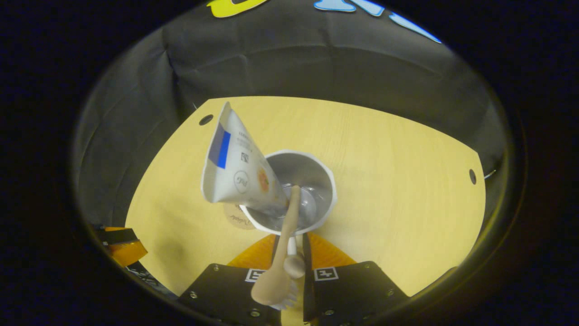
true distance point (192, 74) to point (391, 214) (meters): 0.870
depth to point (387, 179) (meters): 0.223
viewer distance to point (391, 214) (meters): 0.185
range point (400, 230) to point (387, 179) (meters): 0.109
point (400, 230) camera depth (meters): 0.166
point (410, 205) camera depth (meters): 0.185
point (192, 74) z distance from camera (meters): 0.415
